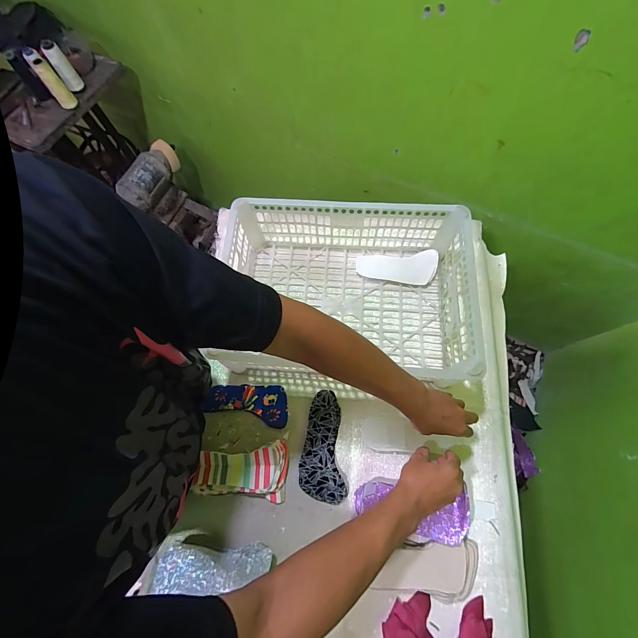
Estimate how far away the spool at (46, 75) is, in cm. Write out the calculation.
Edge pixels: (24, 47), (74, 109)
Physical span ~ 22.0 cm
Span in pixels = sqrt((74 - 24)**2 + (109 - 47)**2) = 80 px
Focal length ~ 310 px
Depth = focal length * physical span / span in pixels = 310 * 22.0 / 80 = 85.2 cm
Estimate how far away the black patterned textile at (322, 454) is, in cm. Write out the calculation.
Edge pixels: (320, 390), (331, 504)
Physical span ~ 21.1 cm
Span in pixels = sqrt((331 - 320)**2 + (504 - 390)**2) = 115 px
Depth = focal length * physical span / span in pixels = 310 * 21.1 / 115 = 56.9 cm
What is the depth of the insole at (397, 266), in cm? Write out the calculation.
Edge pixels: (355, 270), (438, 262)
Physical span ~ 18.3 cm
Span in pixels = sqrt((438 - 355)**2 + (270 - 262)**2) = 83 px
Depth = focal length * physical span / span in pixels = 310 * 18.3 / 83 = 68.3 cm
